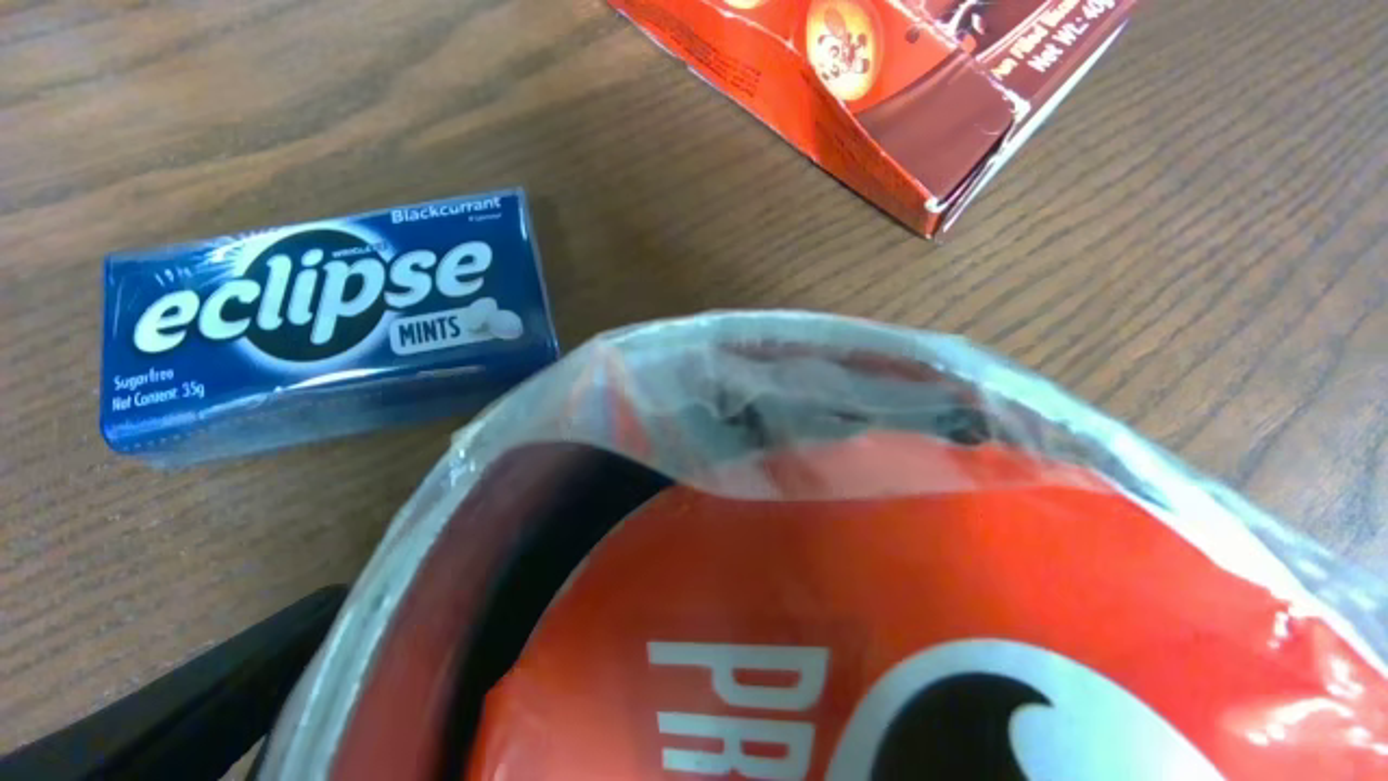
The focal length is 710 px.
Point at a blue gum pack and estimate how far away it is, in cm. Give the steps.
Pixel: (339, 326)
Edge pixels: (102, 367), (545, 294)
Apparent span = √((545 - 102)² + (367 - 294)²) = 449 px
Actual span ≈ 7.6 cm
Depth = focal length × actual span / apparent span = 710 × 7.6 / 449 = 12.0 cm
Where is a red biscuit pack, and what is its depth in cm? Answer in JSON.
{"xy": [907, 87], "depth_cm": 13.9}
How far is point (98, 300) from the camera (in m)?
0.144
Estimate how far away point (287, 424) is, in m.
0.128
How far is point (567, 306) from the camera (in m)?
0.154
